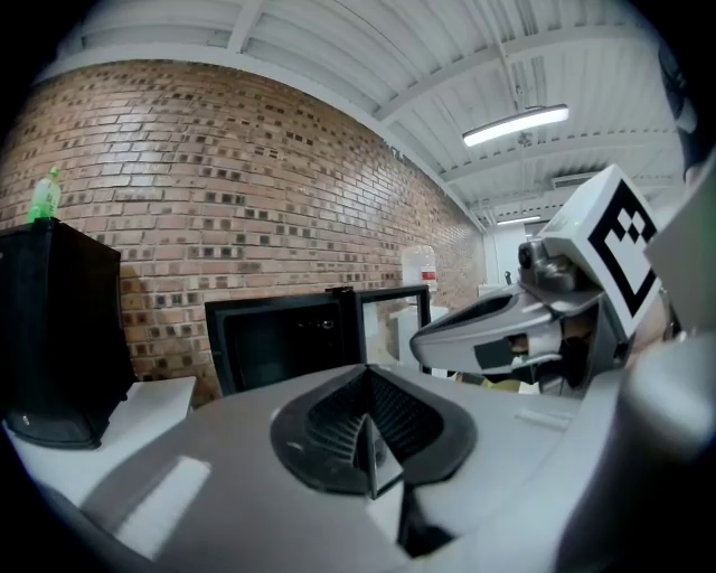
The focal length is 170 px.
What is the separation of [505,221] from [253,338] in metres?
6.01

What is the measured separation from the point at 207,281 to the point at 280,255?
333 millimetres

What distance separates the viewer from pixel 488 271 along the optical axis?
4204 millimetres

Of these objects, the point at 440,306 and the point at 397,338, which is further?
the point at 440,306

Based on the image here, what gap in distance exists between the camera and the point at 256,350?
0.59m

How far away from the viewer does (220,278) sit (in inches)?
22.47

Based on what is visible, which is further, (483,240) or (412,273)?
(483,240)

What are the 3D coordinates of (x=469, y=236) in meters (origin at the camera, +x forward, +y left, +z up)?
(3.176, -2.288, 1.003)

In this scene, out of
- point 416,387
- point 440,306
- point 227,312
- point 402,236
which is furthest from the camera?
point 440,306

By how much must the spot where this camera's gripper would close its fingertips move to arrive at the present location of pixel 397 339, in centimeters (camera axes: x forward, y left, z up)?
(50.8, -13.0, -15.9)

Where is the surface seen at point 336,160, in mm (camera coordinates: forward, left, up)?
(967, 167, 815)

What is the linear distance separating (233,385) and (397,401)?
16.31 inches

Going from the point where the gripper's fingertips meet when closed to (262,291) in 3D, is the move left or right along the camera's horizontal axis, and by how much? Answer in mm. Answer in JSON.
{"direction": "left", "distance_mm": 445}

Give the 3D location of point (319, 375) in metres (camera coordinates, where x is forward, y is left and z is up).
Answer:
(0.089, 0.024, -0.053)

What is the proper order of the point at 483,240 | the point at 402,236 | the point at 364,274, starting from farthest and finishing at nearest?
the point at 483,240
the point at 402,236
the point at 364,274

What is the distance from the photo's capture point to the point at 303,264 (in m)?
0.82

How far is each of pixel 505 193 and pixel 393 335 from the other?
436.2cm

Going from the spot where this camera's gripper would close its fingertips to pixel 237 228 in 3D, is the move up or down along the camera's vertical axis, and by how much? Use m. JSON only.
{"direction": "up", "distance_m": 0.290}

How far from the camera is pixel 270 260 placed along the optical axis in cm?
71.4

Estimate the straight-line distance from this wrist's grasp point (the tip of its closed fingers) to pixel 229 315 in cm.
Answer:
35.8

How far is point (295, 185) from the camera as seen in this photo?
31.20 inches

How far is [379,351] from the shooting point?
1.820 ft

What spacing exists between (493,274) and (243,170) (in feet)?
18.19

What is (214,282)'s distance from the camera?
55.2 cm

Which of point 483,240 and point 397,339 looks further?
point 483,240

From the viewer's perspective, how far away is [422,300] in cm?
67.4

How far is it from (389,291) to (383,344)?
18.7 centimetres
